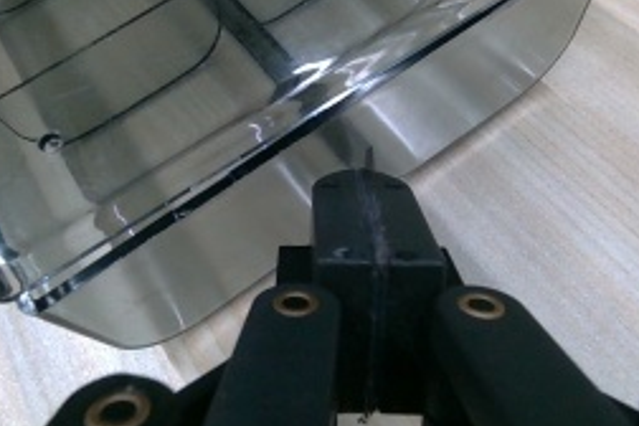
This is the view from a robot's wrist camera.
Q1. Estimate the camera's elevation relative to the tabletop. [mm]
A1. 119 mm

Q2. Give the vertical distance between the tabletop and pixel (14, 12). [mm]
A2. 0 mm

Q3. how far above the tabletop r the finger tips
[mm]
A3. 15 mm

